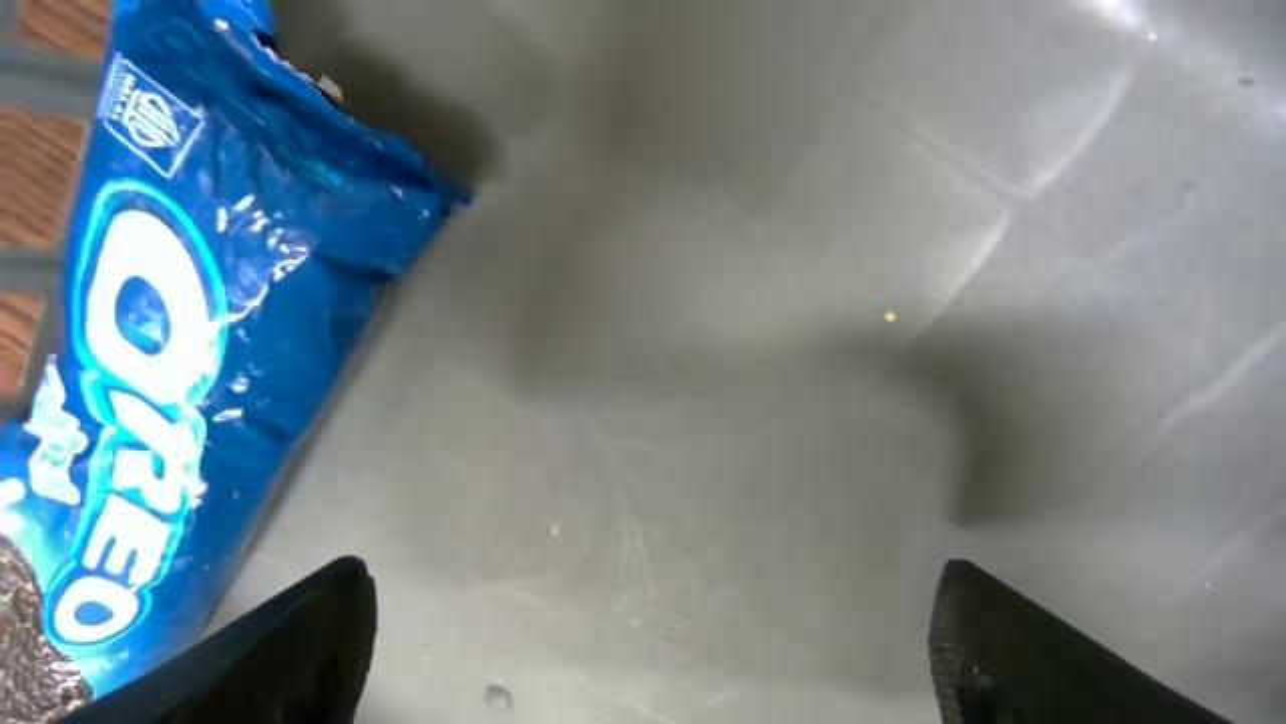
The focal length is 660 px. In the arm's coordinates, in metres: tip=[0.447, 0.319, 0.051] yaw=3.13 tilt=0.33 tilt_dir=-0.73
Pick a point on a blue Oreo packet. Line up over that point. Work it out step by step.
Blue Oreo packet: at (181, 342)
Spot straight below the gripper: (685, 499)
Error right in the image ≈ -0.078 m
Error up in the image ≈ 0.032 m
Image right, in the arm's axes = (cos(yaw), sin(yaw)) = (cos(3.13), sin(3.13)) = (-1.000, 0.012)
Image up, in the arm's axes = (-sin(yaw), cos(yaw)) = (-0.012, -1.000)
Move = error right · image right + error up · image up = -0.078 · (-1.000, 0.012) + 0.032 · (-0.012, -1.000) = (0.078, -0.033) m
Target = tip + move = (0.447, 0.319) + (0.078, -0.033) = (0.525, 0.286) m
Distance to move = √(0.078² + (-0.033)²) = 0.085 m
Lined up to begin with (within 0.02 m)? 0.085 ≥ 0.02, so no
